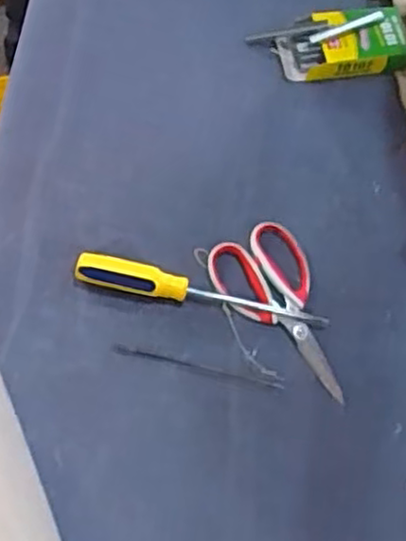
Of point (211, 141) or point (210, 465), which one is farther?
point (211, 141)

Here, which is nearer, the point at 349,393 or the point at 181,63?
the point at 349,393

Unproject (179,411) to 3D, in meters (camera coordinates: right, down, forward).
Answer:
(-0.023, 0.131, 0.690)

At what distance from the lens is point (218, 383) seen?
70.0cm

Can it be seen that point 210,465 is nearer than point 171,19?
Yes

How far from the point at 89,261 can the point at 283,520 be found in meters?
0.295

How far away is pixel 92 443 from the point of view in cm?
67.1

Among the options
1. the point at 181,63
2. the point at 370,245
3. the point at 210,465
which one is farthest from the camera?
the point at 181,63

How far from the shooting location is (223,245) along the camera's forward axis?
73.4cm

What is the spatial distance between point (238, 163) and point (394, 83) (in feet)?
0.711

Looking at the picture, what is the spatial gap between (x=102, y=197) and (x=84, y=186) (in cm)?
2.3

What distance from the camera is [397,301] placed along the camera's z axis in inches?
29.40

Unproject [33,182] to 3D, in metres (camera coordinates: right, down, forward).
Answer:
(-0.184, -0.096, 0.754)

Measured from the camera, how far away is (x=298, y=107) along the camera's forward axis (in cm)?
82.0

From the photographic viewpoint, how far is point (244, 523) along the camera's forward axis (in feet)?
2.185

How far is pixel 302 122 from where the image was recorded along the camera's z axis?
32.10 inches

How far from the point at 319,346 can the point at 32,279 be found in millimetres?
292

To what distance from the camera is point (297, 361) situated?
709 mm

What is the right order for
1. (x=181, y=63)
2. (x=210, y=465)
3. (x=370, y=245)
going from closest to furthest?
(x=210, y=465), (x=370, y=245), (x=181, y=63)

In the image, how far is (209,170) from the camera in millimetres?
791

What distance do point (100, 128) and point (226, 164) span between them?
15.5 centimetres

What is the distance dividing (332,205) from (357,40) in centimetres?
20.8

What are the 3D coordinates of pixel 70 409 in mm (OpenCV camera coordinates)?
(-124, 127, 677)
